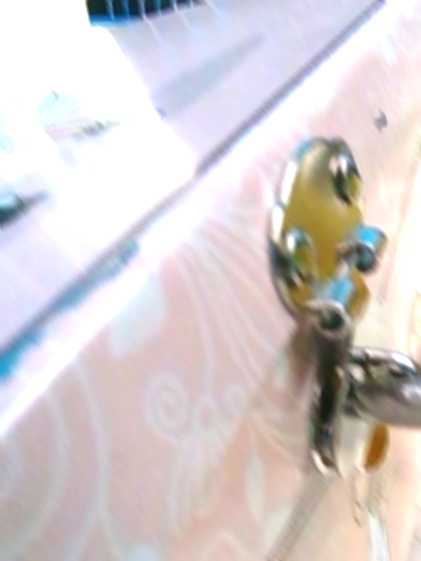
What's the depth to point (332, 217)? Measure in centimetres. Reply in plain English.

Around 6.1 cm.

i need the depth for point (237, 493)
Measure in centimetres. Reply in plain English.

About 5.1 cm.

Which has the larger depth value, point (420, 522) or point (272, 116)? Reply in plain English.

Point (420, 522) sits farther back.

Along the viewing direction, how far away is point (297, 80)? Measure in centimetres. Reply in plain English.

The depth is 6.4 cm.

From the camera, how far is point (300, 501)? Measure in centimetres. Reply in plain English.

That's 6.4 cm.

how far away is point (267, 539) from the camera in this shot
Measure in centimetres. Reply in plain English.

The depth is 5.7 cm.

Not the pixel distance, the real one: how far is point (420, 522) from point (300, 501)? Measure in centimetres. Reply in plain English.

Looks like 10.8 cm.

